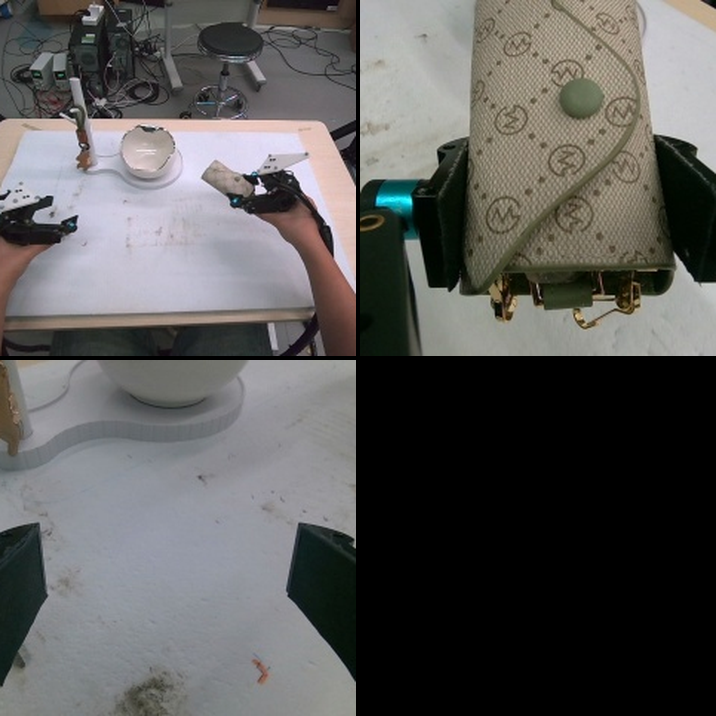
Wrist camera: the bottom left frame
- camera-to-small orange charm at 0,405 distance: 181 mm
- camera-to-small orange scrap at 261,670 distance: 156 mm
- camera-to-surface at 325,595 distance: 95 mm
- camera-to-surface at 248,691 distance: 148 mm
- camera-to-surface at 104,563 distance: 182 mm
